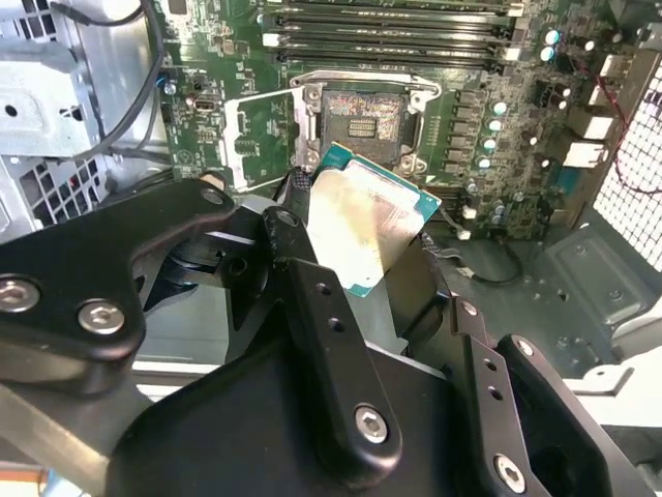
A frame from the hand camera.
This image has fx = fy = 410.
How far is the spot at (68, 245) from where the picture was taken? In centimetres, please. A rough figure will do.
Looks like 7 cm.
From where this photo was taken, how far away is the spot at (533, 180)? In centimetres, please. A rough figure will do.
I'd say 31 cm.
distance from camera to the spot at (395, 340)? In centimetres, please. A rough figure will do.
It's roughly 26 cm from the lens.
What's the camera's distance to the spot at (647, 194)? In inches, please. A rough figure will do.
Its depth is about 9 in.
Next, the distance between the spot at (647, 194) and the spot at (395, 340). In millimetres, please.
About 171 mm, straight-line.
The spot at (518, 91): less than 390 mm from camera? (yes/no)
yes
